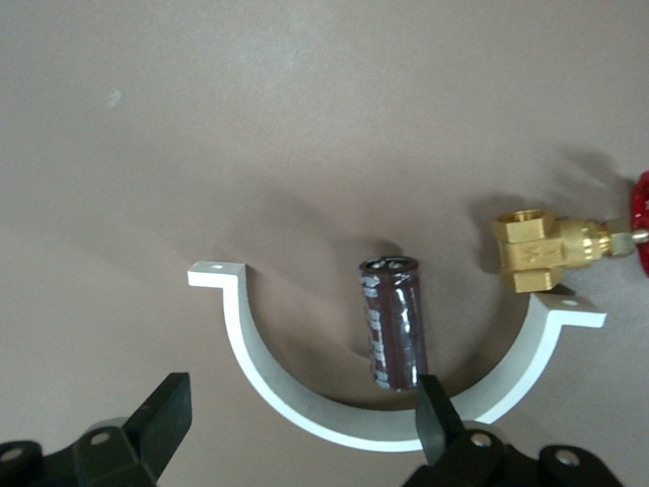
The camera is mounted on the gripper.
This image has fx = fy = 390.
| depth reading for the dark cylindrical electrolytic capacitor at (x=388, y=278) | 7.2 in |
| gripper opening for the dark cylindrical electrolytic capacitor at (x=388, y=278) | 1.0 in |
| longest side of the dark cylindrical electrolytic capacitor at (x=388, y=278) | 2.6 in |
